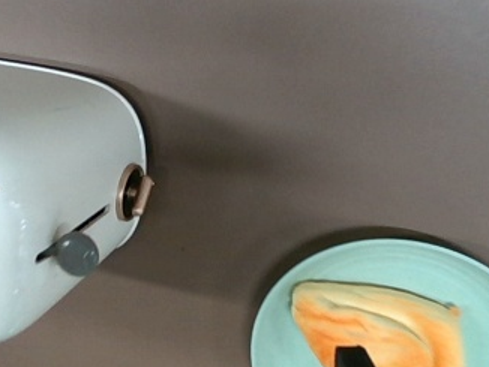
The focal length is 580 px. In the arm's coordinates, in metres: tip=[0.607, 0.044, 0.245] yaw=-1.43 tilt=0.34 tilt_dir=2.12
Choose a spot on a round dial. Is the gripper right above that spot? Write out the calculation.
Round dial: pixel (129, 193)
Spot straight below the gripper: (309, 130)
Offset right in the image ~ -0.111 m
Offset up in the image ~ -0.040 m
Image right, in the arm's axes = (cos(yaw), sin(yaw)) = (cos(-1.43), sin(-1.43)) = (0.140, -0.990)
Image up, in the arm's axes = (-sin(yaw), cos(yaw)) = (0.990, 0.140)
Move = offset right * image right + offset up * image up = -0.111 * (0.140, -0.990) + (-0.040) * (0.990, 0.140) = (-0.055, 0.104) m
Goal = tip + move = (0.607, 0.044) + (-0.055, 0.104) = (0.552, 0.148) m
Length of the move = sqrt((-0.055)**2 + 0.104**2) = 0.118 m
Lined up (within 0.02 m)? 0.118 >= 0.02, so no
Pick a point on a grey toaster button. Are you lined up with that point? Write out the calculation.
Grey toaster button: pixel (75, 252)
Spot straight below the gripper: (309, 130)
Offset right in the image ~ -0.094 m
Offset up in the image ~ -0.034 m
Image right, in the arm's axes = (cos(yaw), sin(yaw)) = (cos(-1.43), sin(-1.43)) = (0.140, -0.990)
Image up, in the arm's axes = (-sin(yaw), cos(yaw)) = (0.990, 0.140)
Move = offset right * image right + offset up * image up = -0.094 * (0.140, -0.990) + (-0.034) * (0.990, 0.140) = (-0.047, 0.088) m
Goal = tip + move = (0.607, 0.044) + (-0.047, 0.088) = (0.560, 0.132) m
Length of the move = sqrt((-0.047)**2 + 0.088**2) = 0.100 m
Lined up (within 0.02 m)? 0.100 >= 0.02, so no
